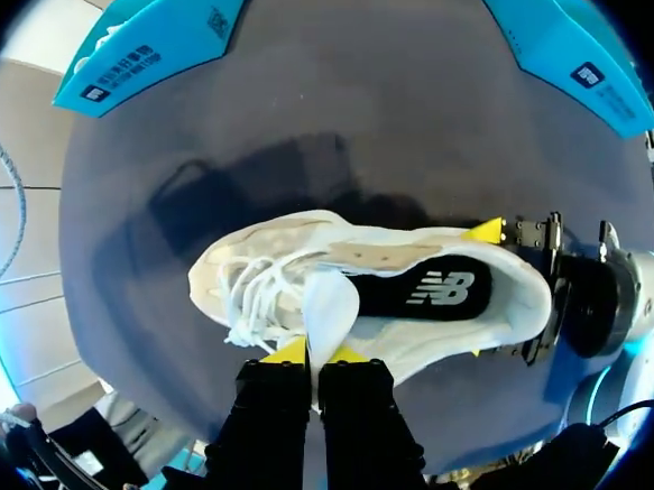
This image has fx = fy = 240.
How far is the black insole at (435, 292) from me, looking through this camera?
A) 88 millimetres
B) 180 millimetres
B)
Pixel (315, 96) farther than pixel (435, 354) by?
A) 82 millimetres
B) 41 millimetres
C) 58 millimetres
A)
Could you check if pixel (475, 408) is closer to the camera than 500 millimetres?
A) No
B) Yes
B)
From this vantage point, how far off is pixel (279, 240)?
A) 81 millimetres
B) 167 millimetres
B)
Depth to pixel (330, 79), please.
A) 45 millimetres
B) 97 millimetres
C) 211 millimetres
C)
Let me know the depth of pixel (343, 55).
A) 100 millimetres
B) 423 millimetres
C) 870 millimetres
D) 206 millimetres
D)
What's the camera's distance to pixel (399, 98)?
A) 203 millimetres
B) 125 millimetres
A)
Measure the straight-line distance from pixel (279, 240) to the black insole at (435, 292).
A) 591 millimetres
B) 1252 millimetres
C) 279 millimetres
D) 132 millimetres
D)
